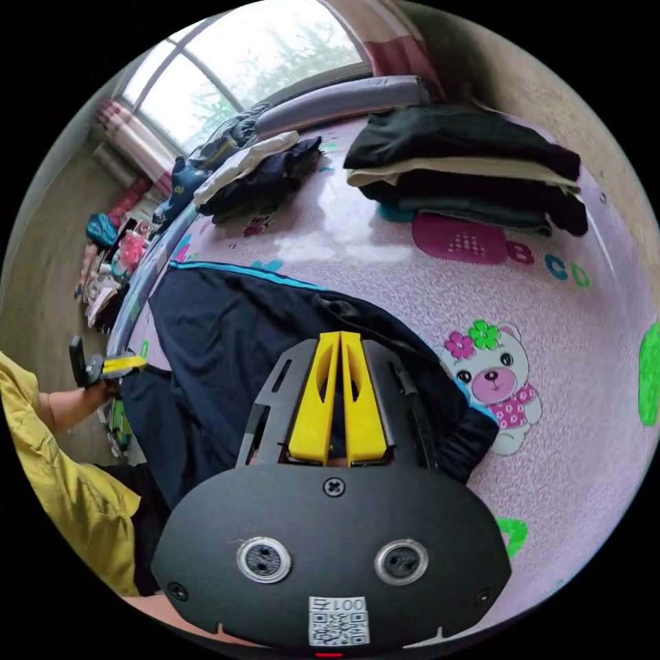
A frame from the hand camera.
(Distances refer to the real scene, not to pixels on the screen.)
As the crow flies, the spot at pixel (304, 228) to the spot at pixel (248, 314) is 188 mm.
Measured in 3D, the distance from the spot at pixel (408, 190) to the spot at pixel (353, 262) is 133 mm.
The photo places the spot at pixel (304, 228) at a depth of 326 mm.
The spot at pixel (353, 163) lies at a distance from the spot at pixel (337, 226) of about 109 mm.
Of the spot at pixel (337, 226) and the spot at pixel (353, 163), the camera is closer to the spot at pixel (353, 163).
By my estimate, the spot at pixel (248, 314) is 291 mm from the camera.
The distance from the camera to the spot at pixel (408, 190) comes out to 213 mm.
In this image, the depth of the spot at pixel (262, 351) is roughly 255 mm.
